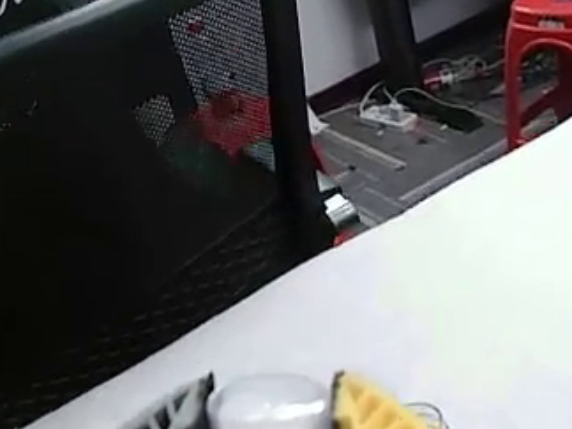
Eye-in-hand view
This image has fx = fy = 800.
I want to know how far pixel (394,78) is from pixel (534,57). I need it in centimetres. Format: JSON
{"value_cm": 69.2}

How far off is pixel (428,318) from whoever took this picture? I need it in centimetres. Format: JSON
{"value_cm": 45.6}

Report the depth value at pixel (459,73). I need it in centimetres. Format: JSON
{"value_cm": 238.8}

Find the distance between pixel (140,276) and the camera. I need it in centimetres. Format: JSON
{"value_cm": 71.7}

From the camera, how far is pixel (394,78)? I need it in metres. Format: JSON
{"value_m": 2.360}

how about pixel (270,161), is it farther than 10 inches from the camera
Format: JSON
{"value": true}

